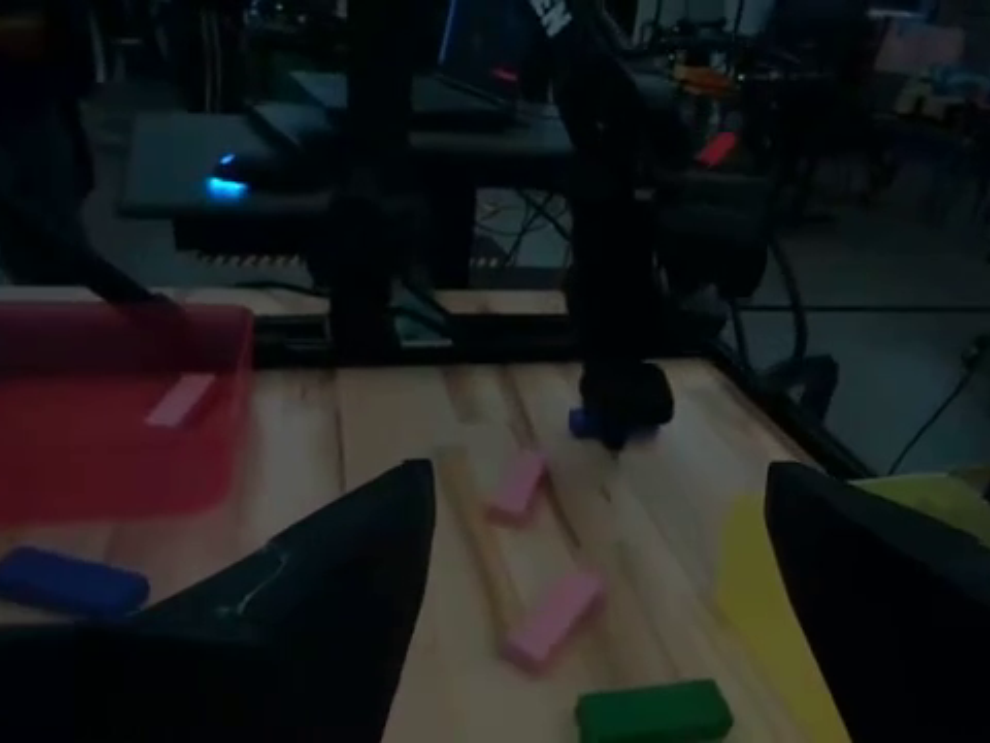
What two moves in the plane at right angles to the fingers would put the TCP in line with the pink block seen at (533, 642) (inches)? Leave out the unit. Count left and up as positive.
+0.6, -8.1
Shift needed to aim at the dark blue block seen at (38, 578), excluding any forward motion (inches)? Leave out the unit. Positive means left and up.
+10.8, -6.6
How would the gripper need to translate, in its own coordinates, for its tips to touch the green block seen at (675, 713) (inches)? Leave out the unit. Positive means left and up and forward.
-2.2, -8.4, +6.0
Please estimate how far the dark blue block seen at (38, 578) lies ahead of the gripper tips along its pointing axis. Answer in inches. Leave out the unit.
7.6
Would the gripper still be short of the pink block seen at (533, 642) after advancing 17 in in the direction it points? Return a boolean.
False
